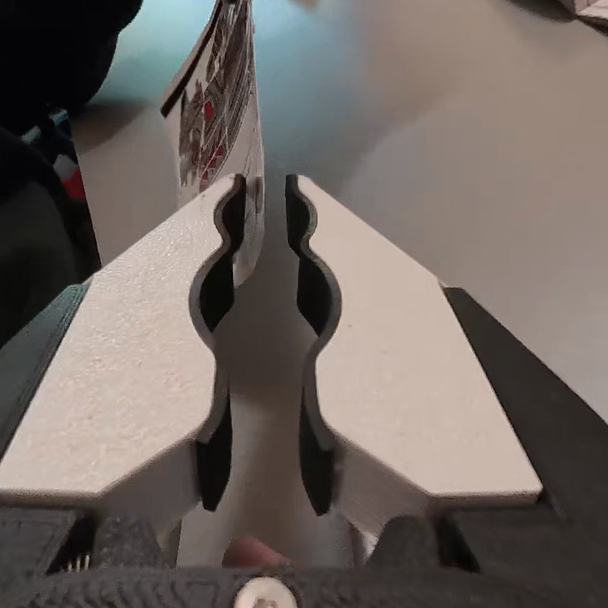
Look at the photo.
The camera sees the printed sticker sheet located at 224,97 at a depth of 16.1 cm.
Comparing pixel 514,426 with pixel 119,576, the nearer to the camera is pixel 119,576.
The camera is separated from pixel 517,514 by 6.8 cm.
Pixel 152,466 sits 6.9 cm from the camera.
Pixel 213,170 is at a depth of 16.6 cm.
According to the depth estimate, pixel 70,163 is 35.8 cm from the camera.
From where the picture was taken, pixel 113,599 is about 5.4 cm away.
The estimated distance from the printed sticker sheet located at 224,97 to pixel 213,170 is 2.3 cm.
